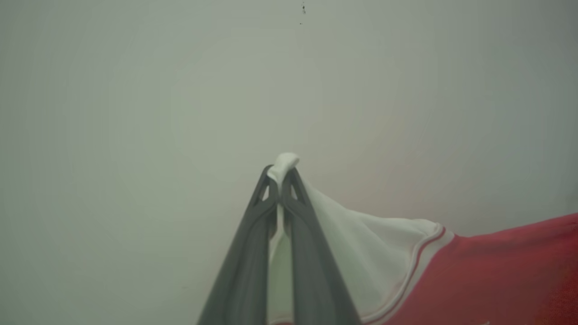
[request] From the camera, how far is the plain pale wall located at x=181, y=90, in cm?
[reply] approx. 27.3 cm
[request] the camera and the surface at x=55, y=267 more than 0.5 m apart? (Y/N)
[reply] N
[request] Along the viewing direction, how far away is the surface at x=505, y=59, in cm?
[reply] approx. 32.9 cm
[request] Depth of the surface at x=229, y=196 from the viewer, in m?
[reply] approx. 0.296 m
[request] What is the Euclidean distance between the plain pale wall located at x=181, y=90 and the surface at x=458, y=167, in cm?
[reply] approx. 48.2 cm
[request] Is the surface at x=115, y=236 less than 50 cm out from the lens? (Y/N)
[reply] Y
